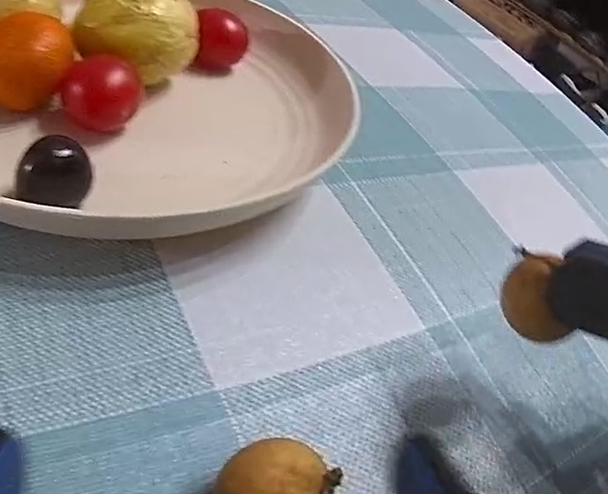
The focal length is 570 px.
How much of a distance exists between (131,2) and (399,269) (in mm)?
145

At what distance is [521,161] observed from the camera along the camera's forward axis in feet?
0.975

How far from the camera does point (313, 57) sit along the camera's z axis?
26.1cm

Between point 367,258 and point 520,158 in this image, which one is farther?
point 520,158

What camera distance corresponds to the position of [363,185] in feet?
0.771

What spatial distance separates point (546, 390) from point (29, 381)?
0.170m

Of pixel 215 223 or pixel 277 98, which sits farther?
pixel 277 98

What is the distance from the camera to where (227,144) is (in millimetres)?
224

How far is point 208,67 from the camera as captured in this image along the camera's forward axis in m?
0.257

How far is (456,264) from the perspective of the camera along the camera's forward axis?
8.60 inches

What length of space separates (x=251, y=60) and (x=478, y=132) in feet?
0.425

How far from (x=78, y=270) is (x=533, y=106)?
1.049ft

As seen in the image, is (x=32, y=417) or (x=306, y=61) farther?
(x=306, y=61)

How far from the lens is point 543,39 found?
60.47 inches

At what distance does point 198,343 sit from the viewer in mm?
160

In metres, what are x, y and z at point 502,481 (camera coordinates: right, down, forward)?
(0.063, 0.069, 0.156)

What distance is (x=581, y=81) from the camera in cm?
149.1

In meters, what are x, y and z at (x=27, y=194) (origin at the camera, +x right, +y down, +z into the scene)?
(-0.086, -0.018, 0.162)

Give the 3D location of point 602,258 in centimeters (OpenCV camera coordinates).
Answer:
(7.7, 0.2, 13.2)

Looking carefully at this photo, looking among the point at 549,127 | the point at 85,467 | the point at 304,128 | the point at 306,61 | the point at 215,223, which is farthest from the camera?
the point at 549,127

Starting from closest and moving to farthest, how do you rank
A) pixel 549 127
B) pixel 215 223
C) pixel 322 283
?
pixel 215 223 < pixel 322 283 < pixel 549 127

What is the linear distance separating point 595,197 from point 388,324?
0.192 m

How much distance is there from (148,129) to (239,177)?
4.2 cm
